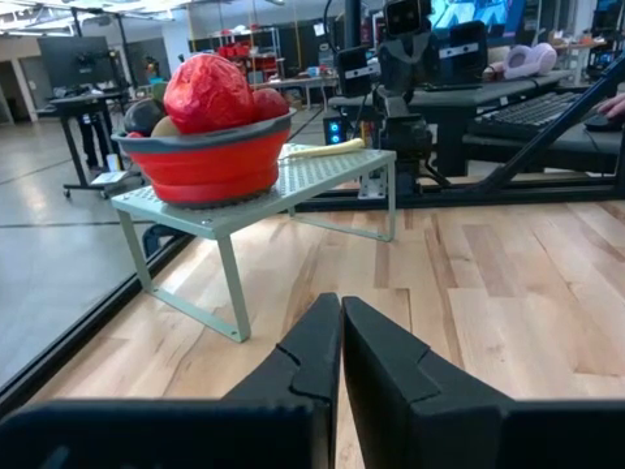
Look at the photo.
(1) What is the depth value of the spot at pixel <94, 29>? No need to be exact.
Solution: around 3.59 m
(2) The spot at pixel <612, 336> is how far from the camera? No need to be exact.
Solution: around 0.35 m
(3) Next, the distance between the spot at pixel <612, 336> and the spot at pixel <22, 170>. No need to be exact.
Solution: around 5.04 m
